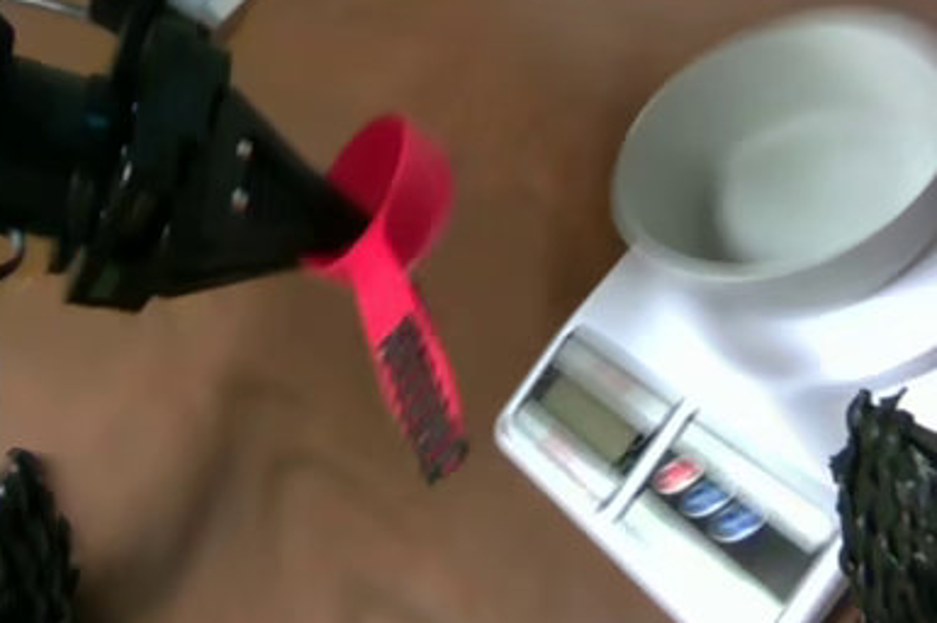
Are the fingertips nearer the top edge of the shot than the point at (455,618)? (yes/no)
yes

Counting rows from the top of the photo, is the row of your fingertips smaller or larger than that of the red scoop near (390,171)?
larger

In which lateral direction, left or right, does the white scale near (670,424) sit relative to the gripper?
right

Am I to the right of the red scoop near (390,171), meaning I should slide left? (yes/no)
yes

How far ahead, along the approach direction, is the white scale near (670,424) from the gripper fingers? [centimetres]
17.9

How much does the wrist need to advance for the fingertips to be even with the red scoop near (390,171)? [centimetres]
19.4

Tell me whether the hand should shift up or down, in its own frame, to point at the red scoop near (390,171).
down

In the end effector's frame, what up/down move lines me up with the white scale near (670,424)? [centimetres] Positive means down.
13.0

